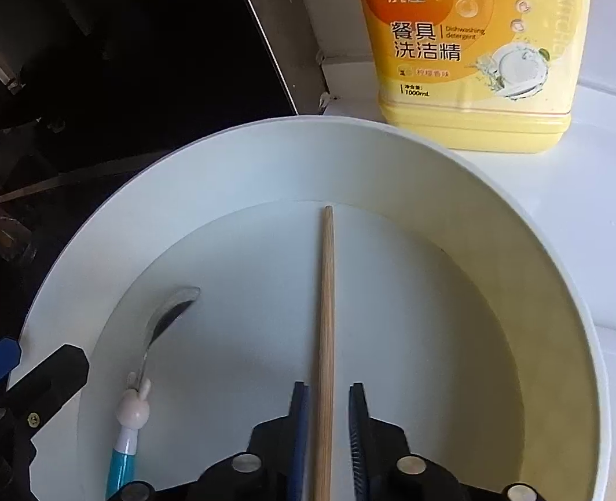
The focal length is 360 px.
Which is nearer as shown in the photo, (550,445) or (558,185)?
(550,445)

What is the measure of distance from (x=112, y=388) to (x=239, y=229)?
5.08 inches

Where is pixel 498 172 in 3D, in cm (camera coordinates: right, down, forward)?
(12.9, -5.9, 21.9)

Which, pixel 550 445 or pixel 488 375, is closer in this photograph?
pixel 550 445

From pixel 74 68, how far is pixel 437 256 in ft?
1.144

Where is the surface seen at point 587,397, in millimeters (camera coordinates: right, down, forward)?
(84, 40, 76)

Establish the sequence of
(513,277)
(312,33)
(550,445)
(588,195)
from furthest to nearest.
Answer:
(312,33) → (588,195) → (513,277) → (550,445)

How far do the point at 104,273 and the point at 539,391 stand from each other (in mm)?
249

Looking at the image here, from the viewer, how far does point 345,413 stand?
0.142 m

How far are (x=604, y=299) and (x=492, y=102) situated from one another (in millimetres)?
135

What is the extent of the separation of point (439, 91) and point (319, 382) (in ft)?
0.595

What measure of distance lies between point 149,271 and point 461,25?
243mm

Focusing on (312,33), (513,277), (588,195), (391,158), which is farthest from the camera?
(312,33)

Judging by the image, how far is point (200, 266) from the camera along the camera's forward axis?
213mm

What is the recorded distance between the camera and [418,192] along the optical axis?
0.160 metres

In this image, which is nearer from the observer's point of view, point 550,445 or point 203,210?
point 550,445

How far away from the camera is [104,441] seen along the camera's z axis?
16.7cm

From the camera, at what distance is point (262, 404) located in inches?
6.11

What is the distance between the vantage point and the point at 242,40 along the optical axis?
0.699 feet

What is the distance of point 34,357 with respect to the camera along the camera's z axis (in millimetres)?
166

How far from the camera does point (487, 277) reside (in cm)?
14.4

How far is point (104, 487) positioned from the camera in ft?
0.494

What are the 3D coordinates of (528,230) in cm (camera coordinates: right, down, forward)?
(7.5, -1.0, 10.6)
